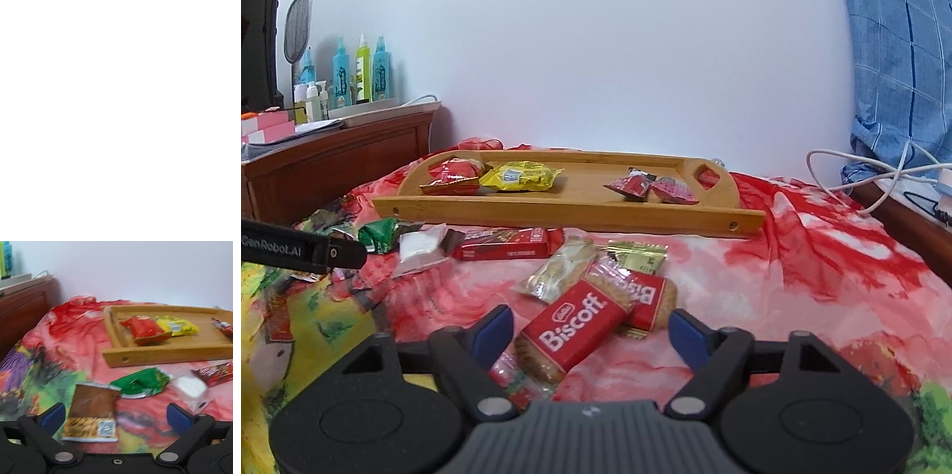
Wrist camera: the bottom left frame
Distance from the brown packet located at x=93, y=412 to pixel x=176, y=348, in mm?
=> approx. 143 mm
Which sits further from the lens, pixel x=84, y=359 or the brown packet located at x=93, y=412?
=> pixel x=84, y=359
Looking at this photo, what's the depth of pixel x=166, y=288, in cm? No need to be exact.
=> approx. 63 cm
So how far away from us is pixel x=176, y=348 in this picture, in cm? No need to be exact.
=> approx. 24 cm
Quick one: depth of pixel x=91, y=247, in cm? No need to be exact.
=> approx. 57 cm
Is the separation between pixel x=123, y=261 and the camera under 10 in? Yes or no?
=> no
